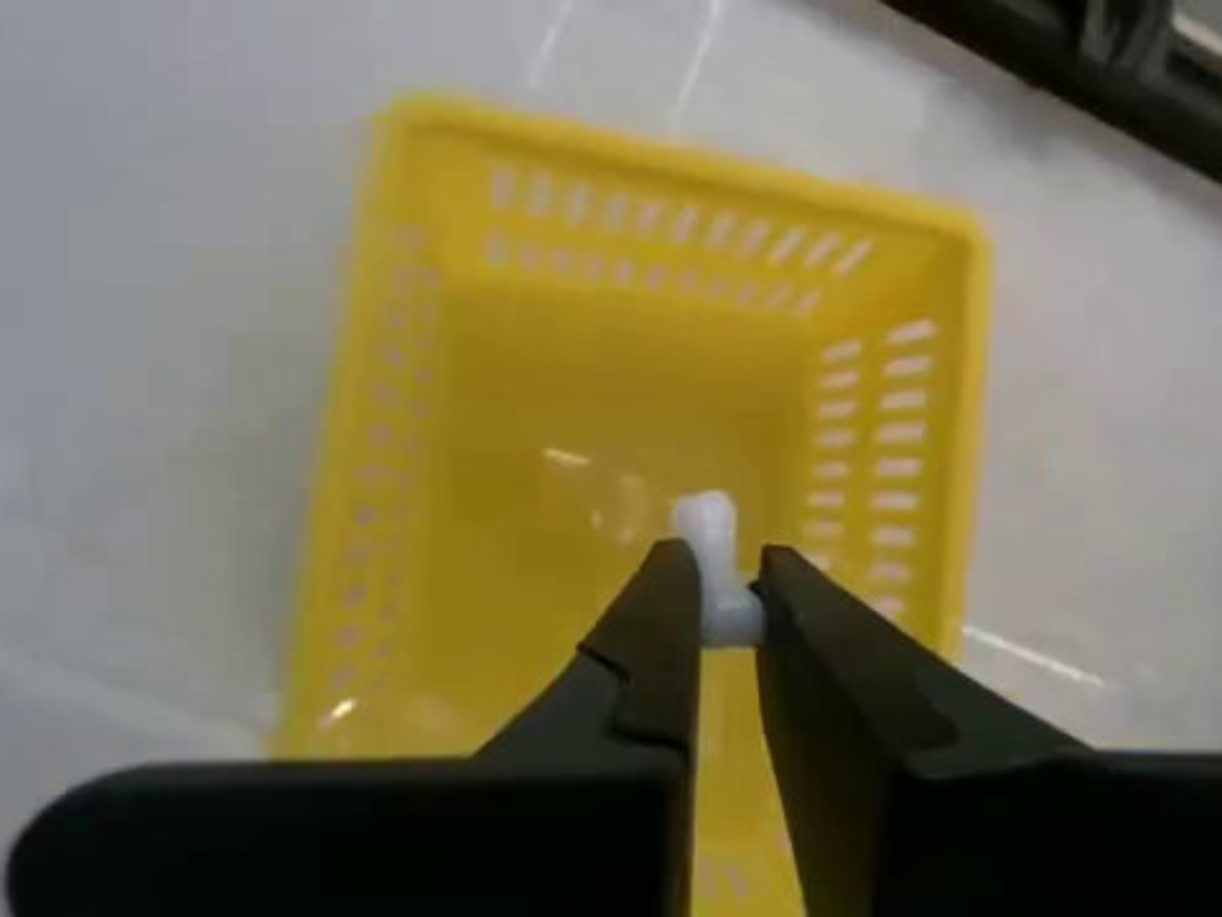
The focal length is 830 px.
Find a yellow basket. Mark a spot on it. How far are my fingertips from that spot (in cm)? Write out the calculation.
Where the fingertips would meet: pixel (752, 592), depth ≈ 10.9 cm
Yellow basket: pixel (658, 322), depth ≈ 19.6 cm
Ahead = object depth - fingertip depth = 19.6 - 10.9 = 8.7 cm
Right of the fingertips ≈ -1.4 cm
Down from the fingertips ≈ -4.9 cm
Total distance = √(ahead² + right² + down²) = √(8.7² + (-1.4)² + (-4.9)²) = 10.1 cm
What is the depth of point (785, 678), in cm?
8.7
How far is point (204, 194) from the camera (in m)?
0.182
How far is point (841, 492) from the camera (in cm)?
18.8
